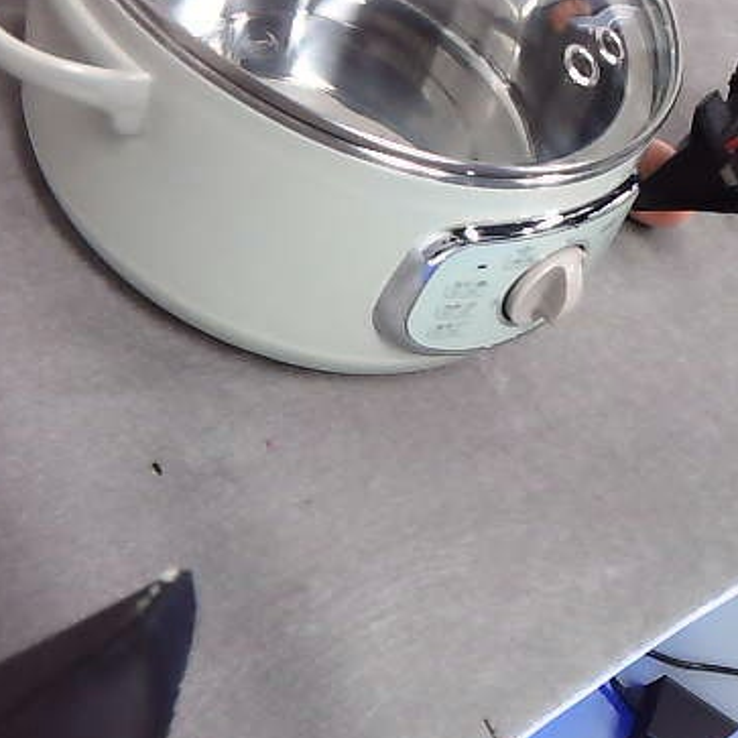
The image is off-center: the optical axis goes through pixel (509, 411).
### where's the lid relative to the fingertips? xyz in cm, axes x right, y up, z backward
[-2.9, 20.6, -32.5]

